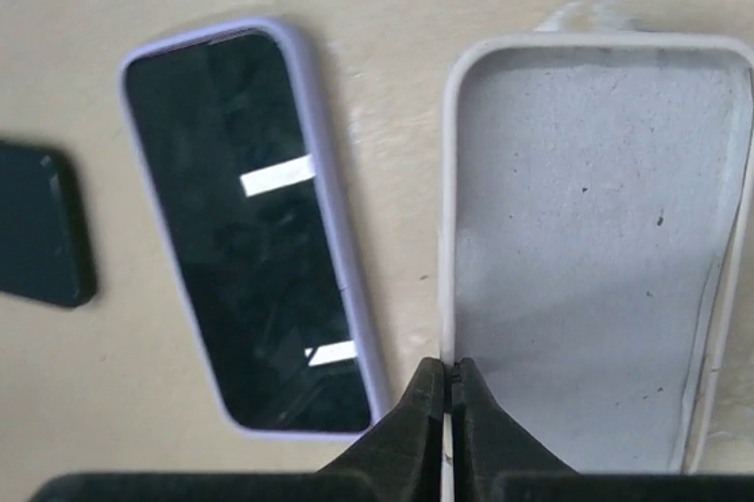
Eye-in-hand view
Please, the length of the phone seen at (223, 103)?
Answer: Approx. 14.8 cm
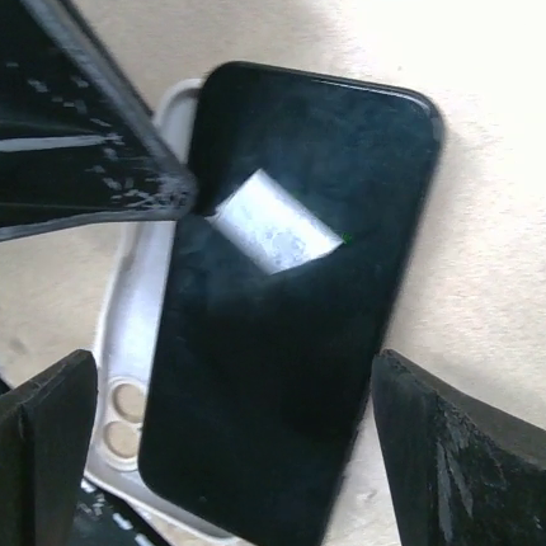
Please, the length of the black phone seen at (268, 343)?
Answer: Approx. 14.5 cm
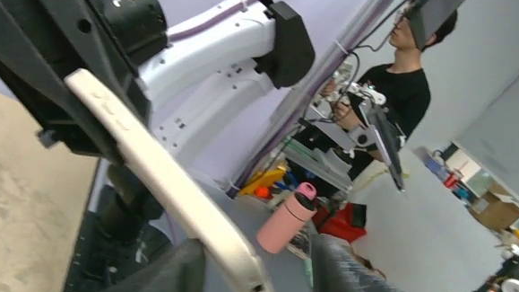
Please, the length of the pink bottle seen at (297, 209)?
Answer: Approx. 14.8 cm
